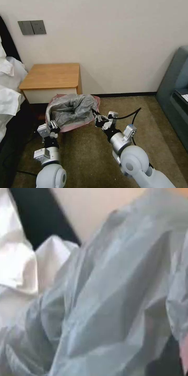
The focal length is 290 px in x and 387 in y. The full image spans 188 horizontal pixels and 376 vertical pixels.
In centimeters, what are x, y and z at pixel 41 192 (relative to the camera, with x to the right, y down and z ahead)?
(-13.8, -18.4, 86.7)

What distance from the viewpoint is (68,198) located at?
2.813ft

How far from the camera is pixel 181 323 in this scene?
12.1cm

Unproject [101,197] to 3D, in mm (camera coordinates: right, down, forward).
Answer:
(24, -168, 798)

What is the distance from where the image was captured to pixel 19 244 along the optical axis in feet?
2.575

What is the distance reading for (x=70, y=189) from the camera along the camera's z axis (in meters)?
0.840

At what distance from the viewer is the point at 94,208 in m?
0.822

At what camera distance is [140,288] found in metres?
0.139

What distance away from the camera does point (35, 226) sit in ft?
2.804

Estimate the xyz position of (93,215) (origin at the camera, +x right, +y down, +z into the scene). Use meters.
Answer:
(0.003, -0.137, 0.837)

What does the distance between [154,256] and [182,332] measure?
0.033 meters

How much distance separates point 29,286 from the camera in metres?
0.721

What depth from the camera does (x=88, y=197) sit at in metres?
0.820
